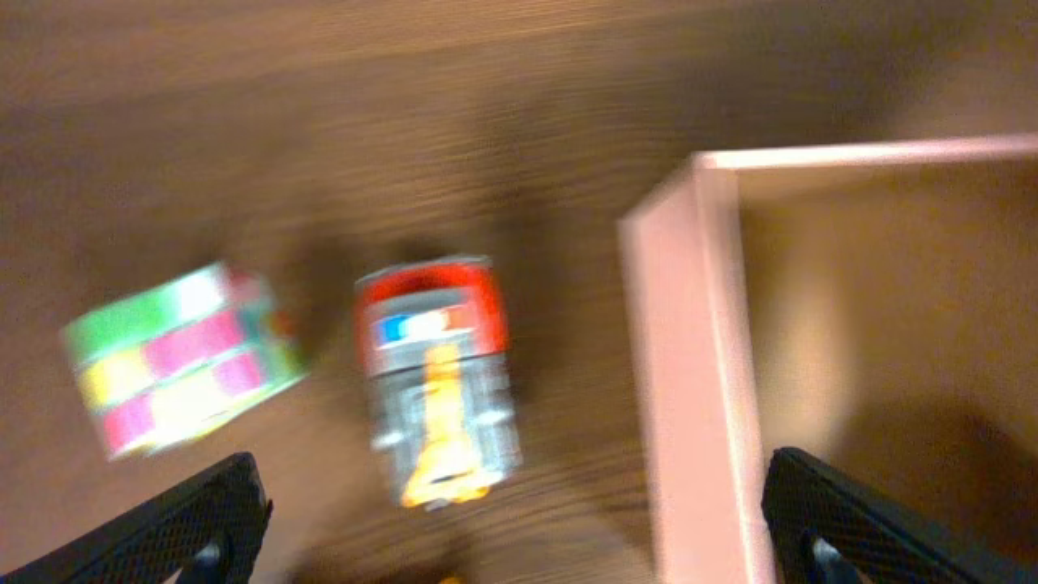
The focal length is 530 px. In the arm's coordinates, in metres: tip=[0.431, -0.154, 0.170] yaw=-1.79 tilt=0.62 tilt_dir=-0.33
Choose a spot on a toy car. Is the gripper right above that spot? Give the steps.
Toy car: pixel (435, 382)
Spot straight below the gripper: (495, 424)
Error right in the picture ≈ -0.024 m
Error up in the picture ≈ 0.016 m
Picture right, in the arm's axes = (cos(yaw), sin(yaw)) = (cos(-1.79), sin(-1.79)) = (-0.217, -0.976)
Picture up, in the arm's axes = (-sin(yaw), cos(yaw)) = (0.976, -0.217)
Move = error right · picture right + error up · picture up = -0.024 · (-0.217, -0.976) + 0.016 · (0.976, -0.217) = (0.021, 0.020) m
Target = tip + move = (0.431, -0.154) + (0.021, 0.020) = (0.452, -0.134) m
Length of the move = √(0.021² + 0.020²) = 0.029 m
Lined up (within 0.02 m)? 0.029 ≥ 0.02, so no
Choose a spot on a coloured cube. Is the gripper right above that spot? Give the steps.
Coloured cube: pixel (179, 357)
Spot straight below the gripper: (495, 424)
Error right in the picture ≈ -0.126 m
Error up in the picture ≈ 0.024 m
Picture right, in the arm's axes = (cos(yaw), sin(yaw)) = (cos(-1.79), sin(-1.79)) = (-0.217, -0.976)
Picture up, in the arm's axes = (-sin(yaw), cos(yaw)) = (0.976, -0.217)
Move = error right · picture right + error up · picture up = -0.126 · (-0.217, -0.976) + 0.024 · (0.976, -0.217) = (0.051, 0.118) m
Target = tip + move = (0.431, -0.154) + (0.051, 0.118) = (0.482, -0.036) m
Length of the move = √(0.051² + 0.118²) = 0.129 m
Lined up (within 0.02 m)? 0.129 ≥ 0.02, so no
